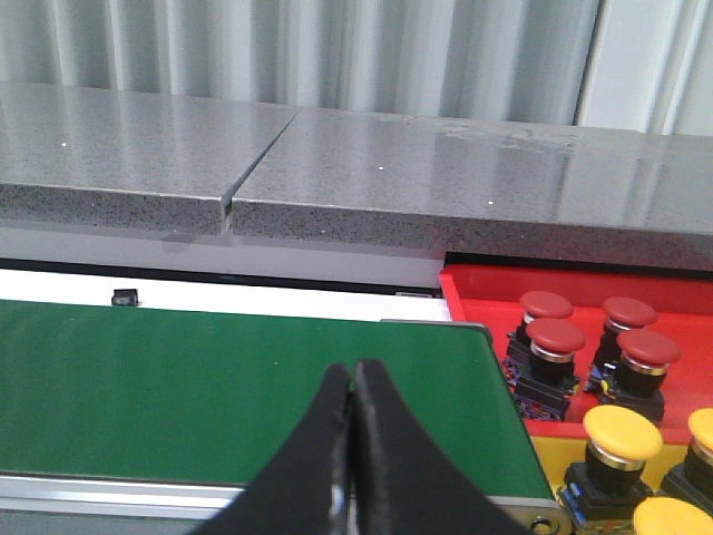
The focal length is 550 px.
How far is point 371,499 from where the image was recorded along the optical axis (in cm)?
7.5

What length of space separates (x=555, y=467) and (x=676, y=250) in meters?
0.29

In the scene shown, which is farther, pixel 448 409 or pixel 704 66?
pixel 704 66

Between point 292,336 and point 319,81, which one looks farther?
point 319,81

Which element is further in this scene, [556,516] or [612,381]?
[612,381]

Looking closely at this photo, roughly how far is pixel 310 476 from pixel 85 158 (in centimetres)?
63.4

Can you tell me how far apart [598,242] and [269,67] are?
2.652 ft

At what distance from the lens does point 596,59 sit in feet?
3.45

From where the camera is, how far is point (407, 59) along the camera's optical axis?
1098 mm

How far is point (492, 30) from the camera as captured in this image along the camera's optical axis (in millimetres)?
1063

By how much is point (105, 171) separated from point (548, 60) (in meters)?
0.88

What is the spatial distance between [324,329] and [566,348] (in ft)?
0.52

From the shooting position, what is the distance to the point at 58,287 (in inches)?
21.43

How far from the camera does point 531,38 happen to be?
3.515ft

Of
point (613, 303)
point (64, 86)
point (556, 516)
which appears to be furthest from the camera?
point (64, 86)

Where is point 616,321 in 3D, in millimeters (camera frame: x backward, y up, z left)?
(-407, -49, -194)

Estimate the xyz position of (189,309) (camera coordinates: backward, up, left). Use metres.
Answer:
(-0.521, -0.052, 0.154)

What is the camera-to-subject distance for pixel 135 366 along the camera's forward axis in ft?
1.05

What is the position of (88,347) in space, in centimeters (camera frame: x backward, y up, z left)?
(-33.5, -5.6, 16.0)

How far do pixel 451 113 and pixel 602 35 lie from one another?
30.3 centimetres

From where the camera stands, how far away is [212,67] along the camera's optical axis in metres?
1.12

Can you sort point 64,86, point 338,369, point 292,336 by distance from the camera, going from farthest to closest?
point 64,86 > point 292,336 > point 338,369

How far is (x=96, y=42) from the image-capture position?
1.12 meters
